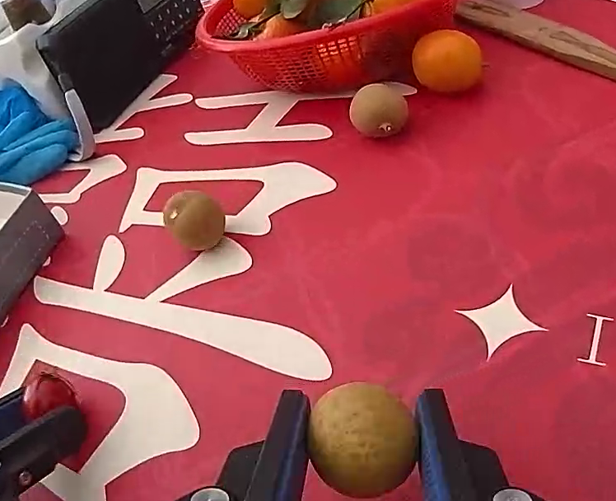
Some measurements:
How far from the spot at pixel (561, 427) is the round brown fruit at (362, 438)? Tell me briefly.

Somewhere around 6.6 centimeters.

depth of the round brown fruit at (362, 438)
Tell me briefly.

Close to 10.1 centimeters.

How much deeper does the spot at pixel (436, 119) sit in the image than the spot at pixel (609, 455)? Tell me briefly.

Something like 12.2 centimeters.

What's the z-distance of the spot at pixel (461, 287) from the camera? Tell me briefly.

Around 16.8 centimeters.

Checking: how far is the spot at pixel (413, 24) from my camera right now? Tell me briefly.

Depth: 23.4 centimeters.

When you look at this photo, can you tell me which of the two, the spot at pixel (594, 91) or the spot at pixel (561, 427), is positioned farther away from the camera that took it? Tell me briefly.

The spot at pixel (594, 91), it's more distant.

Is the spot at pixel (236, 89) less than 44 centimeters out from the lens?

yep

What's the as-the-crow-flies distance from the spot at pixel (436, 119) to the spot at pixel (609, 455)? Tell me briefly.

17.3 centimeters or so.

